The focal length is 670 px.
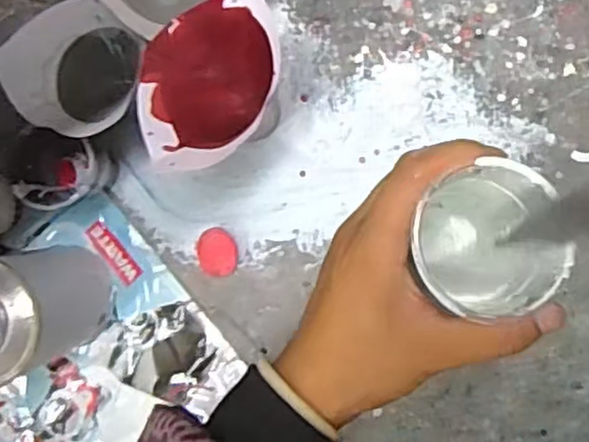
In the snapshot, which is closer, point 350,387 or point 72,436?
point 350,387

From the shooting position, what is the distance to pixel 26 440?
0.676 metres

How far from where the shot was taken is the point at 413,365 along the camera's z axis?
1.078 ft

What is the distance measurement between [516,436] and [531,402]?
32 mm

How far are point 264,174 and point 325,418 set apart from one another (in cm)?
34.5

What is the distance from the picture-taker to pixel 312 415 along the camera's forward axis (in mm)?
332

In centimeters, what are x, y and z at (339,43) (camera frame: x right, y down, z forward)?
(4.4, -17.3, 63.6)

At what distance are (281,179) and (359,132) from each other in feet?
0.287

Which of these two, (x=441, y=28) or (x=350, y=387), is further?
(x=441, y=28)

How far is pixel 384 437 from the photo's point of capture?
2.110 ft

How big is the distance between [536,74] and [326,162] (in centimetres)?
21.4

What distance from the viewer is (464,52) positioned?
621 mm

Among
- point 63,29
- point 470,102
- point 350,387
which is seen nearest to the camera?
point 350,387

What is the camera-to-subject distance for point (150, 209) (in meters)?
0.659

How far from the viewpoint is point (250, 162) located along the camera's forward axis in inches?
25.44

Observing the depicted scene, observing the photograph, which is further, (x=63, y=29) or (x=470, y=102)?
(x=470, y=102)

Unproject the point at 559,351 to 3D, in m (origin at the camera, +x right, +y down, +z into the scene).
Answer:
(0.240, 0.115, 0.622)

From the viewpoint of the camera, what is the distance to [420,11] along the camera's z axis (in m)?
0.626

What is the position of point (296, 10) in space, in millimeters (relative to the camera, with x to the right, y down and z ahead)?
(2, -208, 640)

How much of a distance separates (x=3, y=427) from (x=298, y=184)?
0.359 metres

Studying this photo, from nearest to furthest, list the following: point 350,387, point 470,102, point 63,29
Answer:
point 350,387
point 63,29
point 470,102

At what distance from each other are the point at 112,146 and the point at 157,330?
0.180 m

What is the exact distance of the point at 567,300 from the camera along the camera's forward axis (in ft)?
2.042
